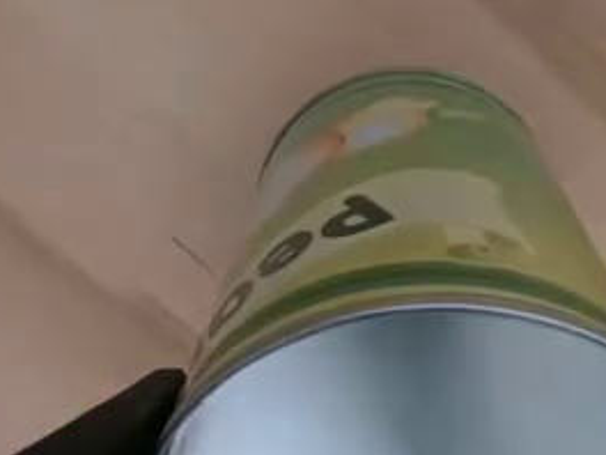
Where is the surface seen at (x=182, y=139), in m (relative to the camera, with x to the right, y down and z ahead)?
(-0.029, -0.021, 0.185)

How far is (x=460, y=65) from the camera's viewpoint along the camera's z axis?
0.575ft

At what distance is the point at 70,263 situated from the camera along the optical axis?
7.63 inches

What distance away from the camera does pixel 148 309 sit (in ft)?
0.639

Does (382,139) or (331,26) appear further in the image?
(331,26)

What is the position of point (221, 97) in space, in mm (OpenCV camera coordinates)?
(-19, -31, 182)

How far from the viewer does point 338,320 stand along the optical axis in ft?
0.238

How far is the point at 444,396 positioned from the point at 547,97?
115 mm

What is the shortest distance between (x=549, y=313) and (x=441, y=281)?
11mm

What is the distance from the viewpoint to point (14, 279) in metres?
0.196

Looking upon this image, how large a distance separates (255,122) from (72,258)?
5.9 cm

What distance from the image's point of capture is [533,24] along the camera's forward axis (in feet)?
0.565

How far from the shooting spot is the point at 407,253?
0.260ft

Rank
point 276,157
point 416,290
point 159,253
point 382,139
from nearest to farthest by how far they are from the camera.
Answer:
point 416,290 < point 382,139 < point 276,157 < point 159,253

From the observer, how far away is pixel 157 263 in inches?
7.56

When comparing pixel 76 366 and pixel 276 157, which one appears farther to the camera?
pixel 76 366

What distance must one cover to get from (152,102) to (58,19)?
1.11 inches

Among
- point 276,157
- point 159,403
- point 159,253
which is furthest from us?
point 159,253

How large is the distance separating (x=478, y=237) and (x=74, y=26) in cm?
13.1

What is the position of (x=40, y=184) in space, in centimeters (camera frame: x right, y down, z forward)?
(-6.5, -1.0, 19.0)

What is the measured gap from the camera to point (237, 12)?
177 millimetres

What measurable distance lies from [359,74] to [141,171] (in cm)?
5.8

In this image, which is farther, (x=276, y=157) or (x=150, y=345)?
(x=150, y=345)
